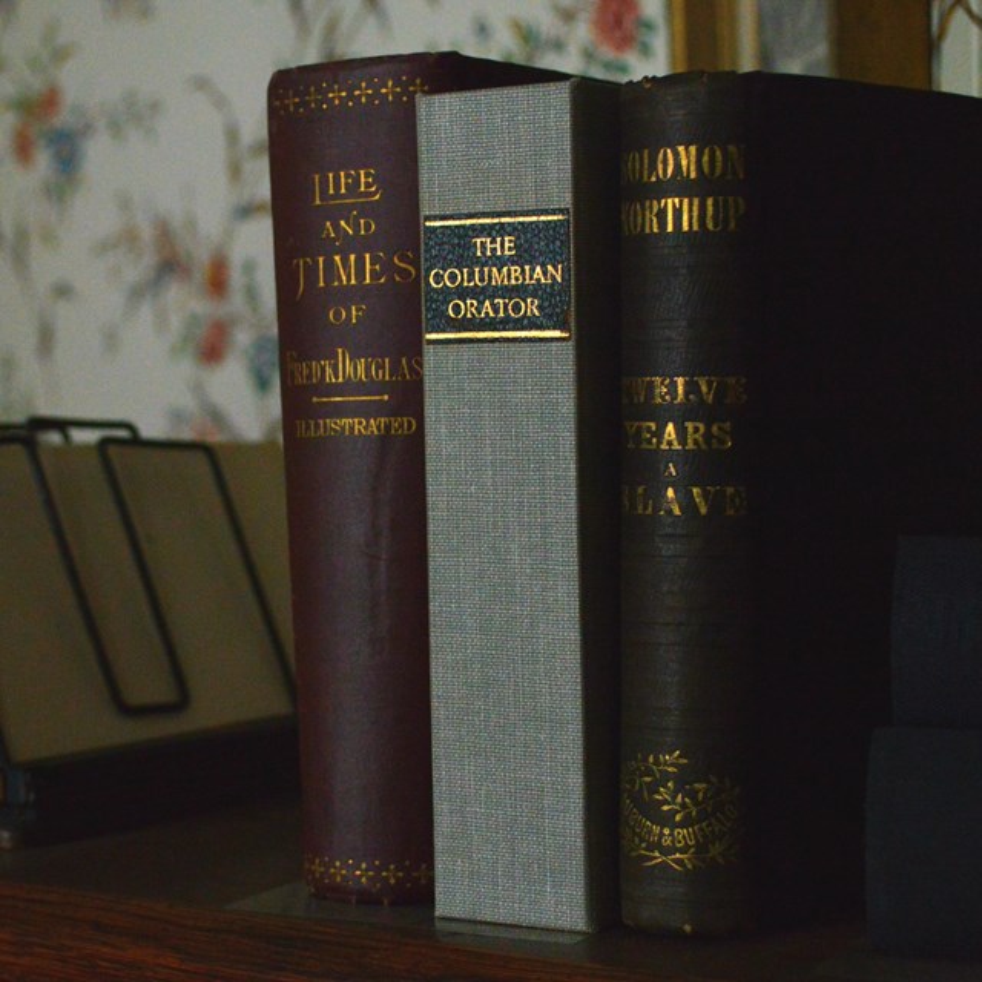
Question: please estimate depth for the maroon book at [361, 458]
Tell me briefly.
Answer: Depth: 626 mm.

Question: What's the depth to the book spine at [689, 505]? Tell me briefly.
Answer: Estimated at 584 mm.

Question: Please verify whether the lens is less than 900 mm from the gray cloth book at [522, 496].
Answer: Yes

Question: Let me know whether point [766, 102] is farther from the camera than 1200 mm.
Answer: No

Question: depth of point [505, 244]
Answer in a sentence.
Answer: The camera is 589 mm from point [505, 244].

